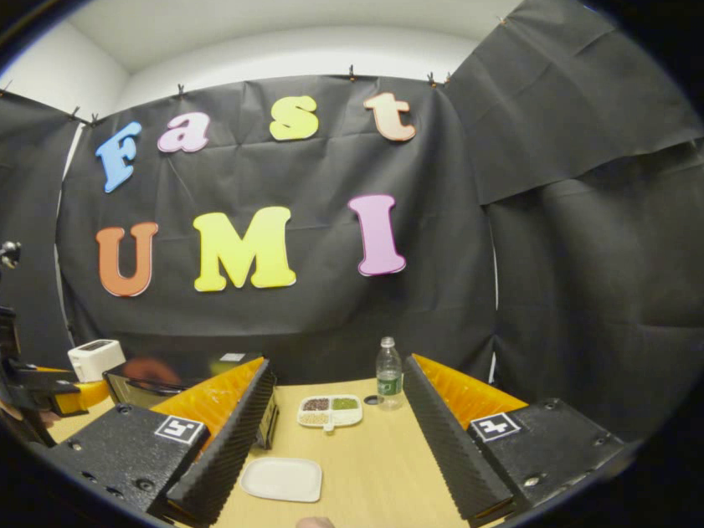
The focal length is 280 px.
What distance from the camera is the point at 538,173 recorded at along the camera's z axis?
60.8cm

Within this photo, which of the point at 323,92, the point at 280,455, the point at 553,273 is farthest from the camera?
the point at 323,92

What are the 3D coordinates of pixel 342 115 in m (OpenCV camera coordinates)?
(-0.025, -0.672, 0.915)

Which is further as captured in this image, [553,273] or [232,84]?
[232,84]

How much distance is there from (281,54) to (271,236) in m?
1.140

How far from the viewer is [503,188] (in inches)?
30.83

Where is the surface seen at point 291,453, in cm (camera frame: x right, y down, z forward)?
(-11.2, 44.2, 40.9)

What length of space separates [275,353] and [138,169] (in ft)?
3.238

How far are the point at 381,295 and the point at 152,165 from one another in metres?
1.065

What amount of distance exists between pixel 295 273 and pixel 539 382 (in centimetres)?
91.4

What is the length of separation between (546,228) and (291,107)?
1030 millimetres

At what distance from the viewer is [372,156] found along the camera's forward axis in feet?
2.980

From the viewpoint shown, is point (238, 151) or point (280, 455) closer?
point (280, 455)

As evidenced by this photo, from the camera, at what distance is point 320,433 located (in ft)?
1.600

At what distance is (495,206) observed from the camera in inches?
33.55

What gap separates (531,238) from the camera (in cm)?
69.7

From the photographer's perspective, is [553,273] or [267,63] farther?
[267,63]

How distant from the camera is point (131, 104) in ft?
2.391

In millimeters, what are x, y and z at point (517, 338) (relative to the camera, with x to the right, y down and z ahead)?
(571, 290, 760)

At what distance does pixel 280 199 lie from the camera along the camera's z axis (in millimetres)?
870

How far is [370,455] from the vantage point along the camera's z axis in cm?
39.7

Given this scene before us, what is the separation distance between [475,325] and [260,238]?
2.767 ft

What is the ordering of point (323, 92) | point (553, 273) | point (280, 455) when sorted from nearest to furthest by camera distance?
point (280, 455) → point (553, 273) → point (323, 92)
